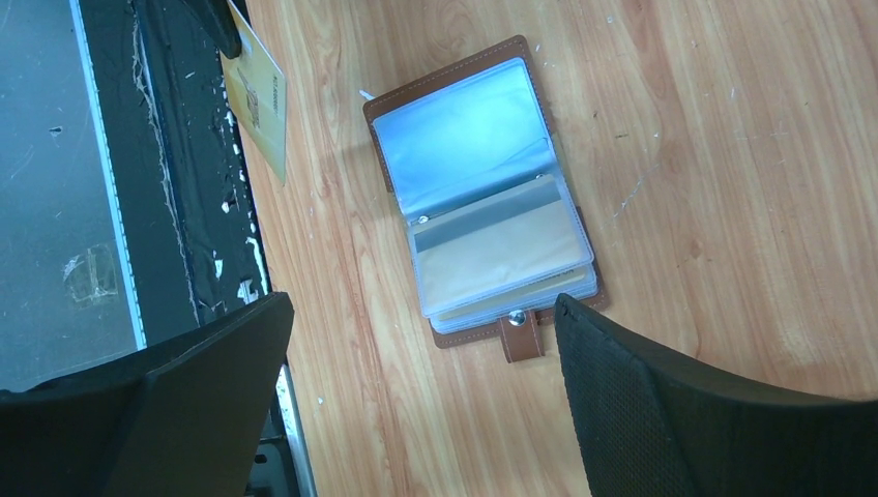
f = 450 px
* **the yellow-gold credit card left/right from fingers:** left: 7.0 centimeters
* **depth reading for the yellow-gold credit card:** 18.3 centimeters
